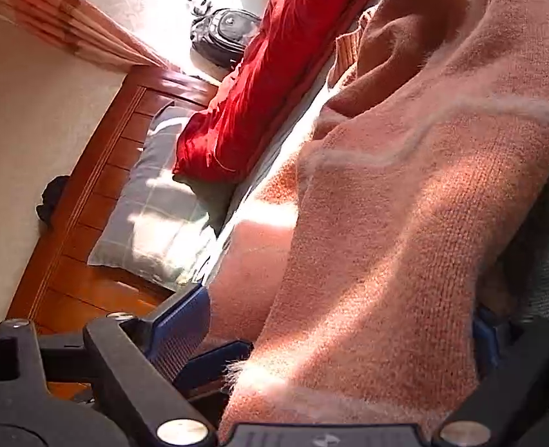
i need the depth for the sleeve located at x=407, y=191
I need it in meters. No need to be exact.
Roughly 0.17 m.
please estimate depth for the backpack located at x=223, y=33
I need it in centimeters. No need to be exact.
Roughly 197 cm.
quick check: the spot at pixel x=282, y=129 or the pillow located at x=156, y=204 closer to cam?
The spot at pixel x=282, y=129.
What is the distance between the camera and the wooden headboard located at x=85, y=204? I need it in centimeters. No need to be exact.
Roughly 157 cm.
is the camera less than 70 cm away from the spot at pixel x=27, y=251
No.
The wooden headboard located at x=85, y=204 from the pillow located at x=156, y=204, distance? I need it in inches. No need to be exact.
Roughly 12 in.
